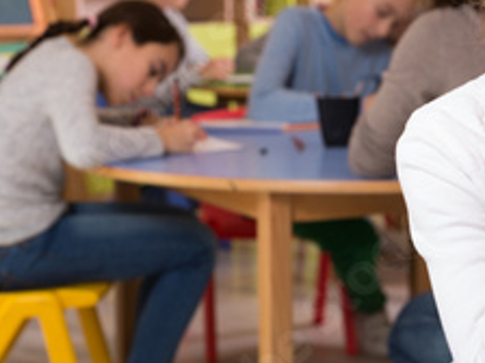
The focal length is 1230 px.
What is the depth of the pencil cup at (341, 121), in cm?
262.1
